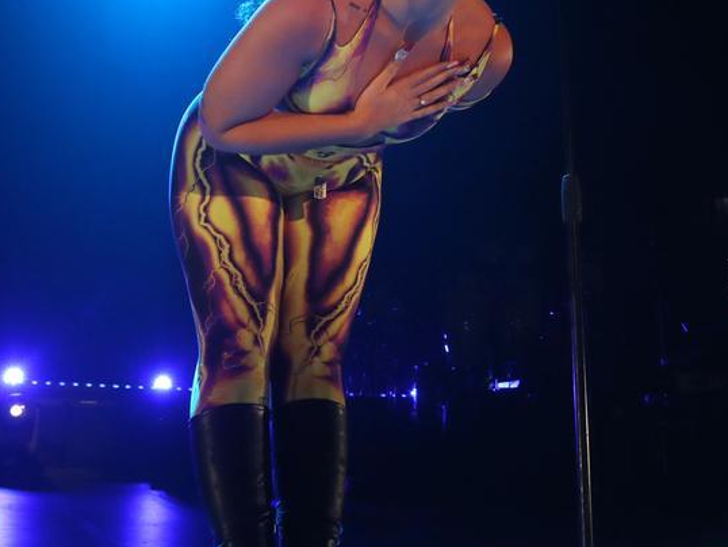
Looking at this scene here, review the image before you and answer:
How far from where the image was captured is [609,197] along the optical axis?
6.15 metres

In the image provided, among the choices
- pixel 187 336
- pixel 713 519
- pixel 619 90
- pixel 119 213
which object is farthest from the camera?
pixel 187 336

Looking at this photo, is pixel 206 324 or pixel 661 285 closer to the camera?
pixel 206 324

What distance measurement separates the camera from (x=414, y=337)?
706cm

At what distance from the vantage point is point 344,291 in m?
1.43

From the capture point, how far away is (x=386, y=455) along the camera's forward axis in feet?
19.6

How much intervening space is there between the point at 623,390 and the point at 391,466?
1950 mm

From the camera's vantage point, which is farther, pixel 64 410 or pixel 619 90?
pixel 64 410

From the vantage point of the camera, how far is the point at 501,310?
6856 millimetres

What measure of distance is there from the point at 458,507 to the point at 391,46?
4.35m

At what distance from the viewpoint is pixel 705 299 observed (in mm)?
6471

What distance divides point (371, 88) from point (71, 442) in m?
8.89

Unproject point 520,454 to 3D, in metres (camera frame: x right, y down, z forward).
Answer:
(1.18, 1.36, 5.40)

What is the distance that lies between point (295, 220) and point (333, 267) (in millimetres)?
123

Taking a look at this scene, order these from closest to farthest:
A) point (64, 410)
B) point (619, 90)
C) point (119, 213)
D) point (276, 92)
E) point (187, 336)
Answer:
point (276, 92), point (619, 90), point (119, 213), point (187, 336), point (64, 410)

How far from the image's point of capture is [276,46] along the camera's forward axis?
3.83ft

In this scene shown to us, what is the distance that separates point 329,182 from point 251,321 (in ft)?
1.05

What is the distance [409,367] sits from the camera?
23.0ft

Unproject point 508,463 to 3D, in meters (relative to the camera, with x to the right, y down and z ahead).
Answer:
(1.10, 1.44, 5.43)

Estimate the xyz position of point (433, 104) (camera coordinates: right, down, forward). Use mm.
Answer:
(116, -277, 1173)

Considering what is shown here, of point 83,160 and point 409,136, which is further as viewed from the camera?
point 83,160

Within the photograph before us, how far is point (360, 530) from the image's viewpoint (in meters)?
3.87

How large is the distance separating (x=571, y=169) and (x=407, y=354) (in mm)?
5528
